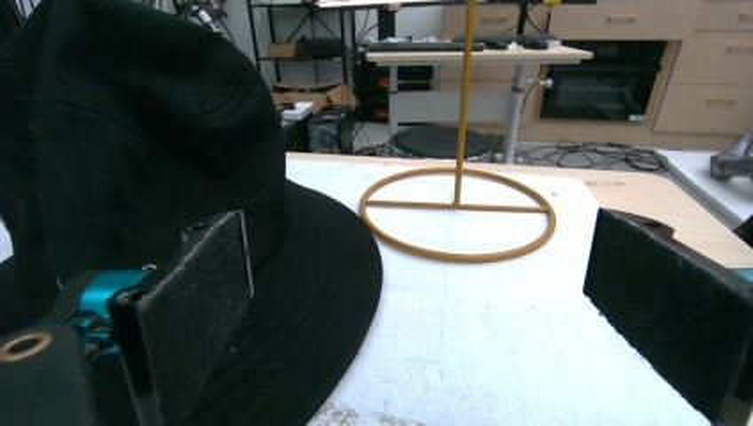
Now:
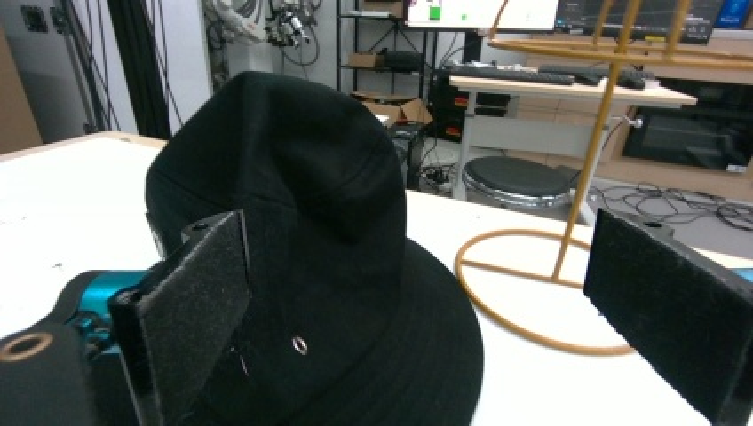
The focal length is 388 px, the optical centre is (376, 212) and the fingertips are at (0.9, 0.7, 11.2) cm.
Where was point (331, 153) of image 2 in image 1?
[184, 83]
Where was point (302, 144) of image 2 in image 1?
[145, 72]
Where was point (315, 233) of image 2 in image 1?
[175, 167]
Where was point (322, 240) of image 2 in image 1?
[185, 175]
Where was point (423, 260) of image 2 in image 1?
[316, 199]
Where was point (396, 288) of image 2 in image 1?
[280, 220]
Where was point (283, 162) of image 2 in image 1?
[119, 88]
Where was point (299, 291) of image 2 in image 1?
[154, 222]
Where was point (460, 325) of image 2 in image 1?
[359, 254]
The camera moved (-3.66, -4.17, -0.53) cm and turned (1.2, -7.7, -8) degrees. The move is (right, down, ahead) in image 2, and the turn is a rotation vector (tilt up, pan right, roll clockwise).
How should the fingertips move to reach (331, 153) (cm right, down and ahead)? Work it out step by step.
Same point in image 1: (184, 83)
Lens distortion: small
Corrected for the turn = (184, 83) rotated by (-1.2, 7.7, 8) degrees = (264, 78)
Parallax in y = 78 − 153 = -75 px
Pixels from centre = 78 − 212 = -134 px
Depth = (focal length × move down − pixels from centre × move ahead) ÷ parallax = (388 × (-4.17) − (-134) × (-0.53)) ÷ (-75) = (-1617.96 − 71.02) ÷ (-75) = -1688.98 ÷ (-75) = 22.5 cm
Right of the camera = (x − centre x) × depth ÷ focal length = (331 − 376) × 22.5 ÷ 388 = -2.6 cm
Down from the camera = (y − centre y) × depth ÷ focal length = (153 − 212) × 22.5 ÷ 388 = -3.4 cm
From the fingertips = (right, down, depth) − fingertips = (-2.6, -3.4, 22.5) − (0.9, 0.7, 11.2) = (-3.5, -4.1, 11.3) cm
If I closed now, would that point be between the fingertips? no
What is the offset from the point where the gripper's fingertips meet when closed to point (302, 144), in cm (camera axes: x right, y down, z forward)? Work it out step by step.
Same point in image 1: (145, 72)
Lens distortion: small
Corrected for the turn = (145, 72) rotated by (-1.2, 7.7, 8) degrees = (231, 64)
Parallax in y = 64 − 144 = -80 px
Pixels from centre = 64 − 212 = -148 px
Depth = (focal length × move down − pixels from centre × move ahead) ÷ parallax = (388 × (-4.17) − (-148) × (-0.53)) ÷ (-80) = (-1617.96 − 78.44) ÷ (-80) = -1696.4 ÷ (-80) = 21.2 cm
Right of the camera = (x − centre x) × depth ÷ focal length = (302 − 376) × 21.2 ÷ 388 = -4.0 cm
Down from the camera = (y − centre y) × depth ÷ focal length = (144 − 212) × 21.2 ÷ 388 = -3.7 cm
From the fingertips = (right, down, depth) − fingertips = (-4.0, -3.7, 21.2) − (0.9, 0.7, 11.2) = (-4.9, -4.4, 10.0) cm
If I closed now, would that point be between the fingertips? no
